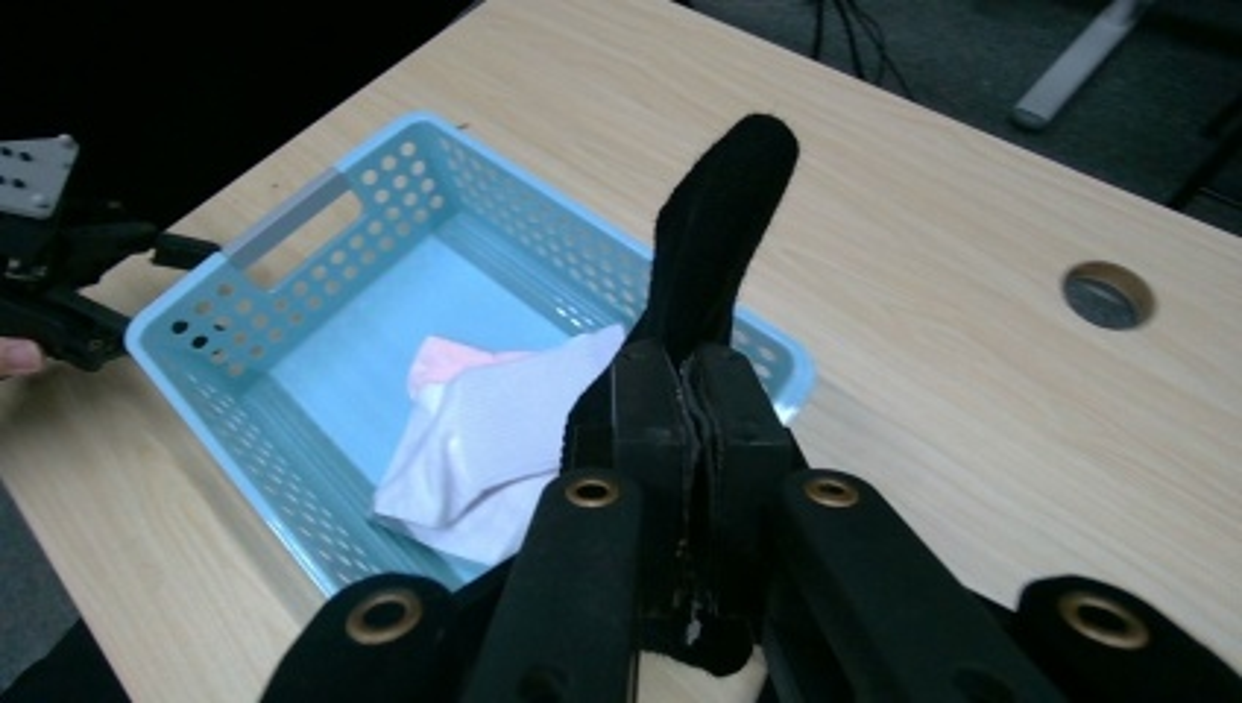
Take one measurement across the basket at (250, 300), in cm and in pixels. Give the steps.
Real size ≈ 20.8 cm
Edges: (245, 493), (591, 217)
Apparent size = √((591 - 245)² + (493 - 217)²) = 443 px
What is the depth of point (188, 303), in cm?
34.3
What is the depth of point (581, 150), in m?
0.475
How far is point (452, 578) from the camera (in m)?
0.328
